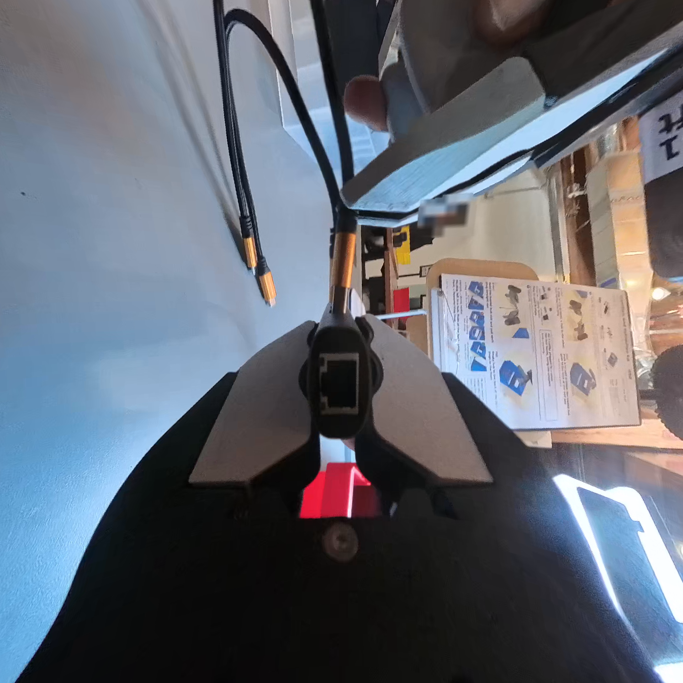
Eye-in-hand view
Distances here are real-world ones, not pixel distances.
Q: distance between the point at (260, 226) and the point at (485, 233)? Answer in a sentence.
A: The estimated distance from the point at (485, 233) to the point at (260, 226) is 5.048 m.
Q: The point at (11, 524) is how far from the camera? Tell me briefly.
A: The point at (11, 524) is at a depth of 0.081 m.
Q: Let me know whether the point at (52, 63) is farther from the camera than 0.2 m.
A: no
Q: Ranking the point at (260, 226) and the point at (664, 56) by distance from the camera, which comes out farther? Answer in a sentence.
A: Of the point at (260, 226) and the point at (664, 56), the more distant from the viewpoint is the point at (260, 226).
